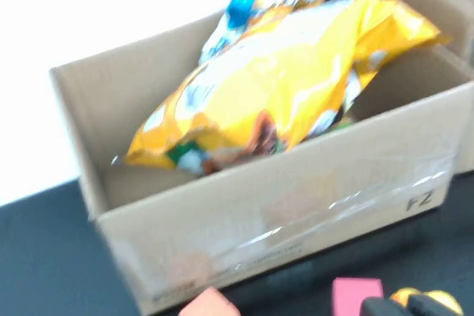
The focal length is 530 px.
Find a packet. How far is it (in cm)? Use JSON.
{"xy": [278, 87], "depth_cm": 34.8}
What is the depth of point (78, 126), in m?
0.56
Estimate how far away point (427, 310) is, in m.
0.10
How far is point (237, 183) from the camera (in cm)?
38.0
